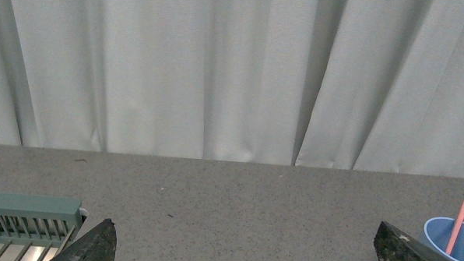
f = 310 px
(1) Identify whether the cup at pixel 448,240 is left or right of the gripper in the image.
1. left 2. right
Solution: 2. right
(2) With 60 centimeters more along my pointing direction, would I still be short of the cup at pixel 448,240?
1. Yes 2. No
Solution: 2. No
